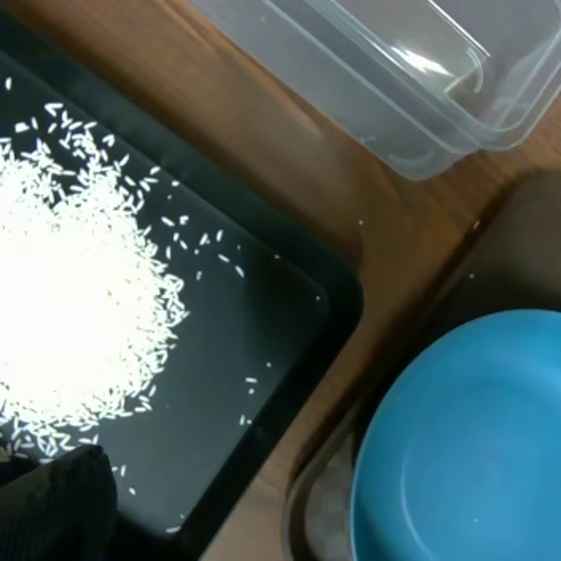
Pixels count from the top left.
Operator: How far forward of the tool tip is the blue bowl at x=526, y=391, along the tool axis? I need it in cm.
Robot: 19 centimetres
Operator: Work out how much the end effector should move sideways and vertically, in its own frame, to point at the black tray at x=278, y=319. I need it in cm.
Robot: 4 centimetres to the left / 7 centimetres down
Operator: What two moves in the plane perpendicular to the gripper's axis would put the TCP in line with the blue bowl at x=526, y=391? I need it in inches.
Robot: 4 inches to the right / 5 inches down
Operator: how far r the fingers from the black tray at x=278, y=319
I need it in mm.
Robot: 201 millimetres
